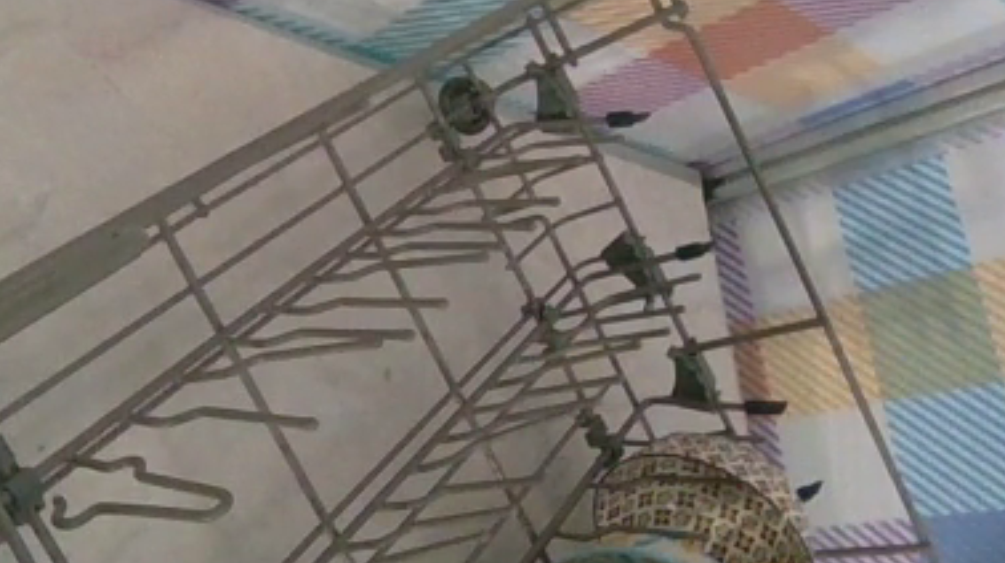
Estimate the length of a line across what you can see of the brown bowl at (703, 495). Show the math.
Physical span ≈ 10.2 cm
Opposite edges: (597, 492), (801, 505)
Span in pixels = √((801 − 597)² + (505 − 492)²) = 204 px
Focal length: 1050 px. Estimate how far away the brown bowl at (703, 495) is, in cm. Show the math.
Distance from the camera = focal length × physical span ÷ span in pixels = 1050 × 10.2 ÷ 204 = 52.5 cm
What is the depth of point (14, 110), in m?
0.44
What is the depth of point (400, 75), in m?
0.60
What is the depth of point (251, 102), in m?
0.53
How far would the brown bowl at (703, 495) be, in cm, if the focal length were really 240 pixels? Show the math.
Distance from the camera = focal length × physical span ÷ span in pixels = 240 × 10.2 ÷ 204 = 12.0 cm
